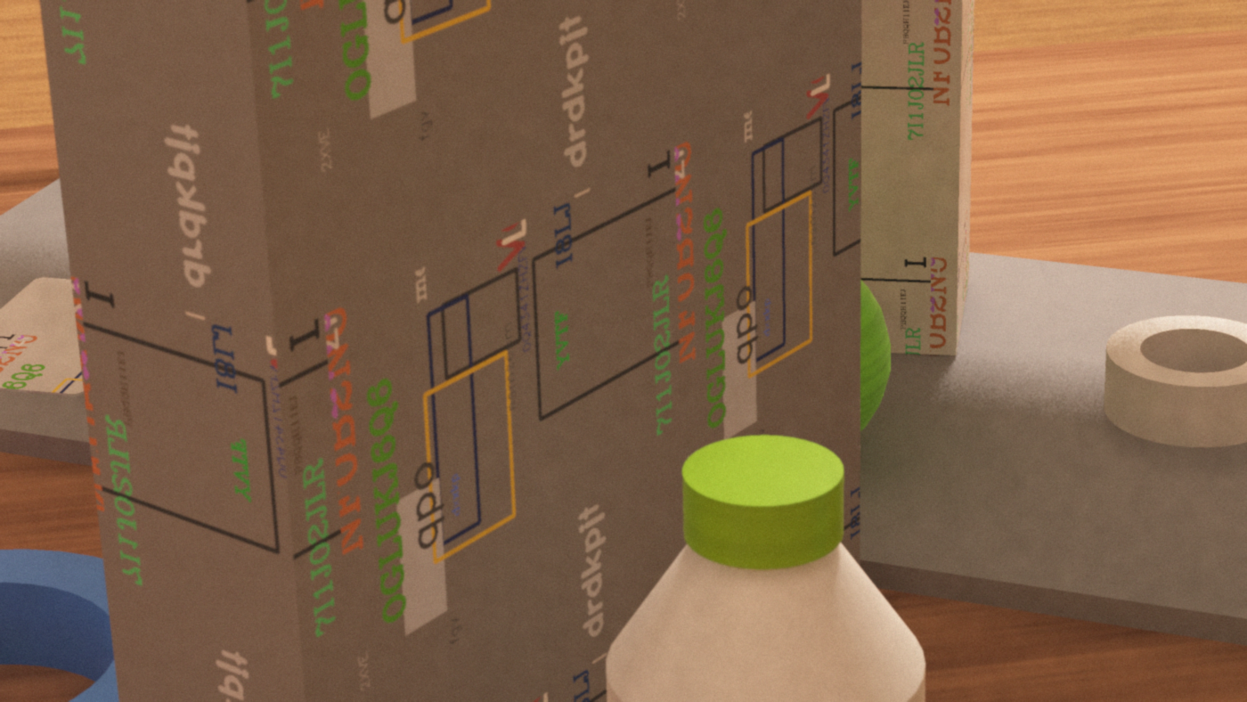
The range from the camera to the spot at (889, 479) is 82.3 cm.
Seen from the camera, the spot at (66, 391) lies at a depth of 89.3 cm.
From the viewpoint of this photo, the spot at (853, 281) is 71.1 cm away.
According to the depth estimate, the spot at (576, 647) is 65.1 cm from the camera.
